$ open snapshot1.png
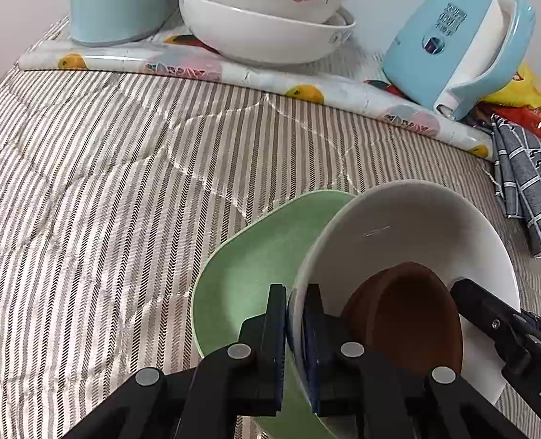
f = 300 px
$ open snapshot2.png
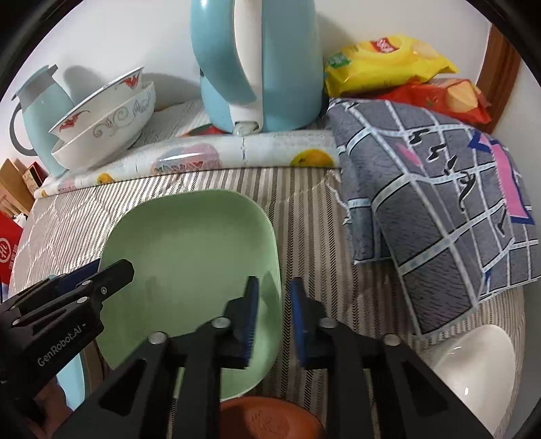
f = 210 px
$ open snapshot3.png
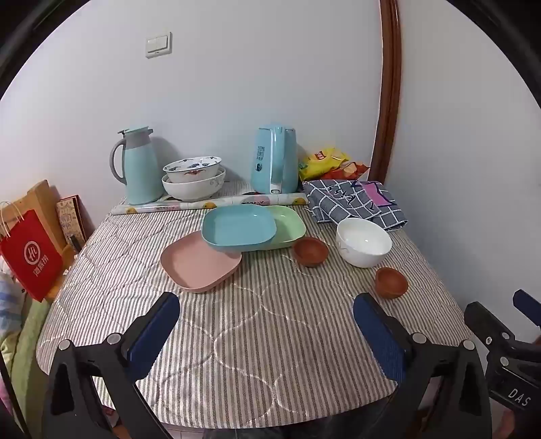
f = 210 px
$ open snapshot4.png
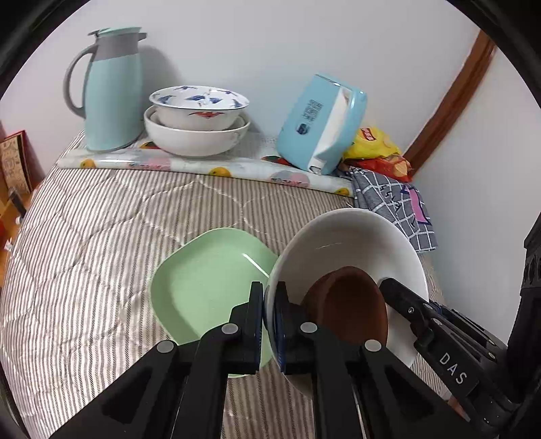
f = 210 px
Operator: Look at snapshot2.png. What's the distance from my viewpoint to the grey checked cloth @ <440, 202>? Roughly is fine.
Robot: roughly 10 centimeters
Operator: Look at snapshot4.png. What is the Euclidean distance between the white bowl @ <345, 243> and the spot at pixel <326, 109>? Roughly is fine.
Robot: roughly 29 centimeters
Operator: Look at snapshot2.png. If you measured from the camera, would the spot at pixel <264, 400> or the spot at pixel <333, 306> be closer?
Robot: the spot at pixel <264, 400>
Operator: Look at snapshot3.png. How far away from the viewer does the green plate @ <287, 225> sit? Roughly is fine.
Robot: roughly 50 centimeters
